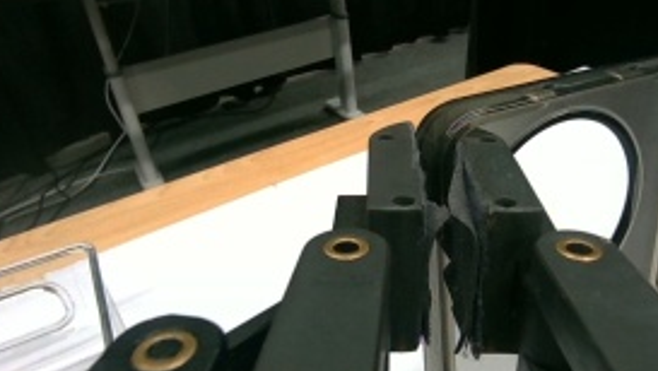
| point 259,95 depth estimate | 223.8 cm |
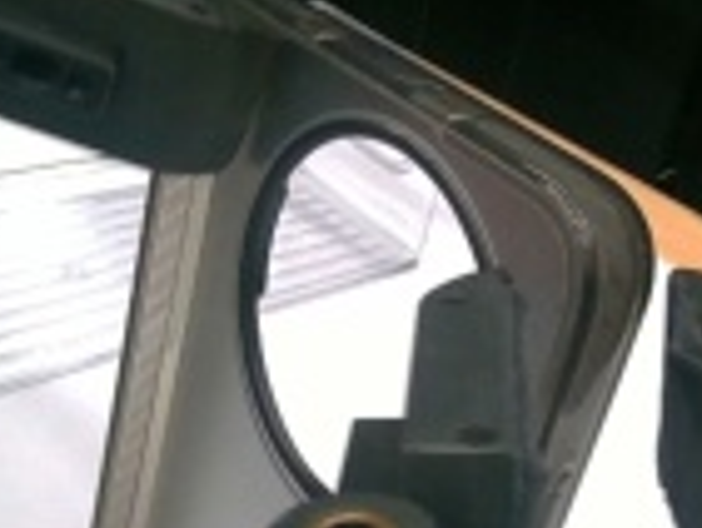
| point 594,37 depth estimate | 156.9 cm |
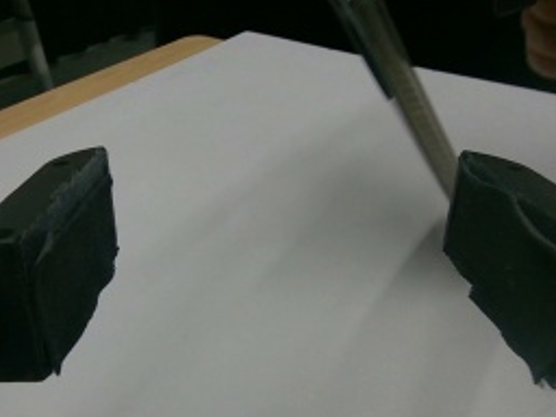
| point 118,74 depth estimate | 54.9 cm |
